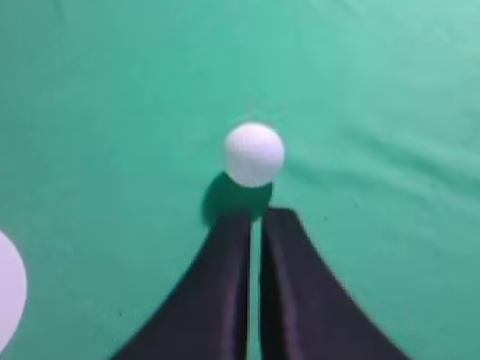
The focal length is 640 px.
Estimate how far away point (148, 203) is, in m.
0.414
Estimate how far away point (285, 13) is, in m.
0.544
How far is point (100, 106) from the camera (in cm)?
47.7
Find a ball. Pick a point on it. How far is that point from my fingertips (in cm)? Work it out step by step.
Where the fingertips would meet: pixel (260, 257), depth ≈ 12.0 cm
Ball: pixel (254, 149), depth ≈ 39.4 cm
Ahead = object depth - fingertip depth = 39.4 - 12.0 = 27.4 cm
Right of the fingertips ≈ 0.2 cm
Down from the fingertips ≈ 0.6 cm
Straight-line distance = √(ahead² + right² + down²) = √(27.4² + 0.2² + 0.6²) = 27.4 cm
